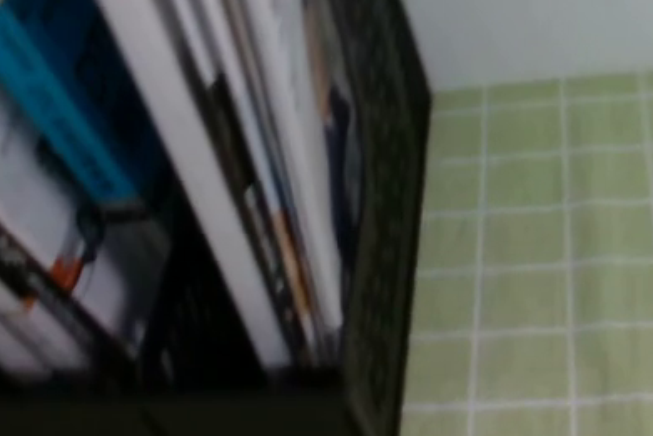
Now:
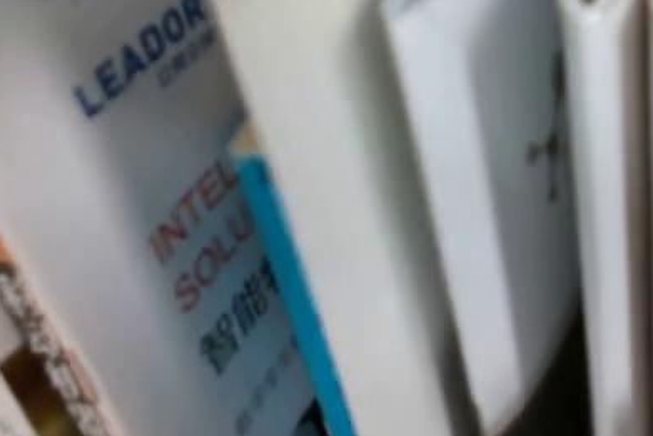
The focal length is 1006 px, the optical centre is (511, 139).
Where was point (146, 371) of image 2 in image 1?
out of view
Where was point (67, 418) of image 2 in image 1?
out of view
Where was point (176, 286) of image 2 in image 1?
out of view
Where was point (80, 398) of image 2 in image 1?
out of view
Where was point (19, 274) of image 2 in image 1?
out of view
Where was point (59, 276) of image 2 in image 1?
out of view
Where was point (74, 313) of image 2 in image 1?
out of view
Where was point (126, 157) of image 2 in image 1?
out of view
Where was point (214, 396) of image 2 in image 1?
out of view
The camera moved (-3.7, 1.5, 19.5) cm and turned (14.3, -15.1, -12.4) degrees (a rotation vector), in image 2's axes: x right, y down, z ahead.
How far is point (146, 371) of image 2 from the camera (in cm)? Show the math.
Match in image 1: out of view, so can't triangulate
Depth by eye ≈ 16.7 cm
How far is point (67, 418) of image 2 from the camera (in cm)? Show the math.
Match in image 1: out of view, so can't triangulate
Depth by eye ≈ 17.1 cm
